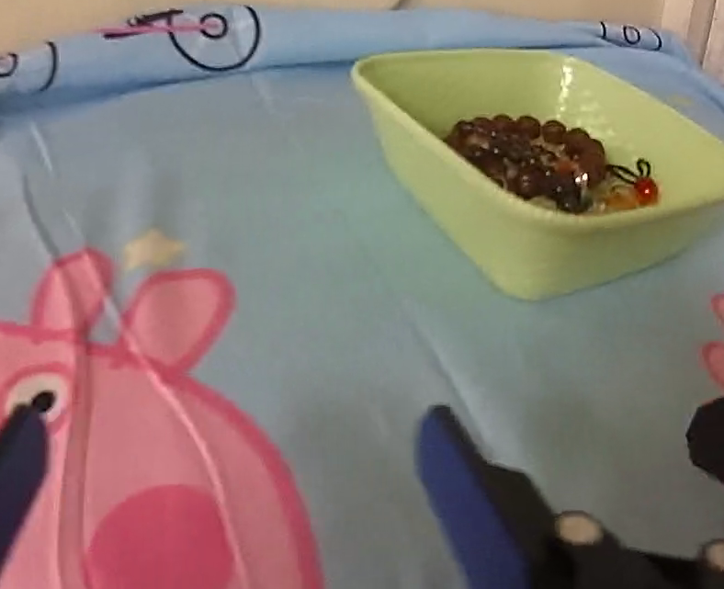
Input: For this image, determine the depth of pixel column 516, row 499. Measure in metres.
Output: 0.09 m from the camera.
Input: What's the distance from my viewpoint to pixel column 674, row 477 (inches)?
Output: Its depth is about 7 in.
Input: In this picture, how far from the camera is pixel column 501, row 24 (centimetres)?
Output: Looks like 45 cm.
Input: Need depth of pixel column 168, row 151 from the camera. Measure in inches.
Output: Roughly 12 in.
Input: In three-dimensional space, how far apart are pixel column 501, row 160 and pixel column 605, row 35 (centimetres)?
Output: Best guess: 35 cm.
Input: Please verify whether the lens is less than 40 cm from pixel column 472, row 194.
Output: yes
